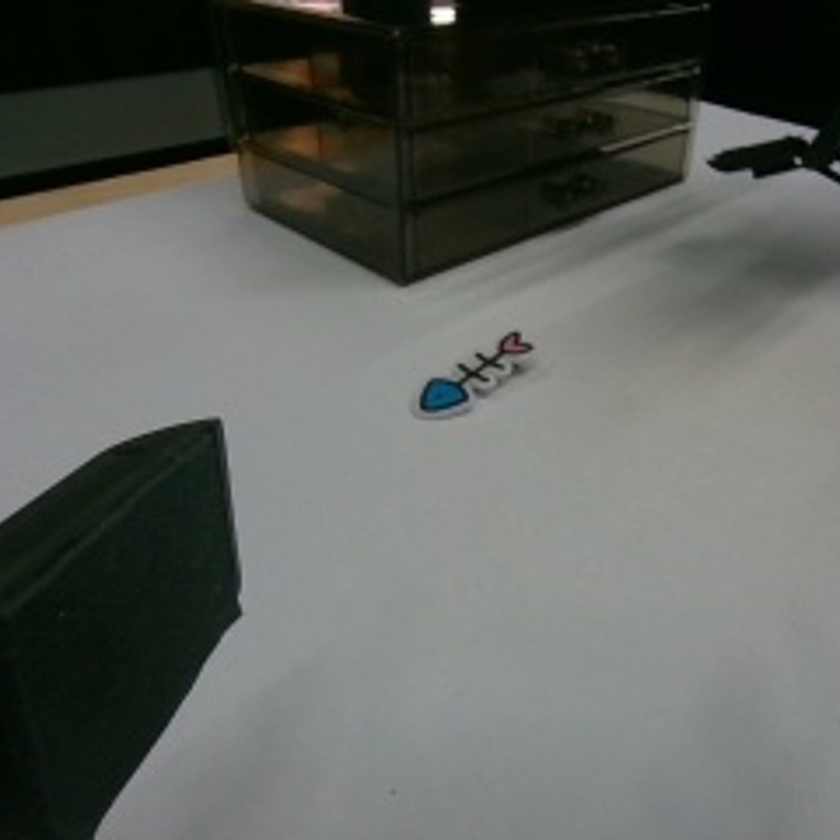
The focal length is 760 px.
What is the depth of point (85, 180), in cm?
162.3
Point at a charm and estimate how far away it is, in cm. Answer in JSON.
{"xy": [449, 393], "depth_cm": 27.2}
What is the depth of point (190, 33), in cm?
165.4
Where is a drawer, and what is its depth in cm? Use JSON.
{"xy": [390, 166], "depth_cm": 31.6}
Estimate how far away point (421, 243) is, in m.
0.34
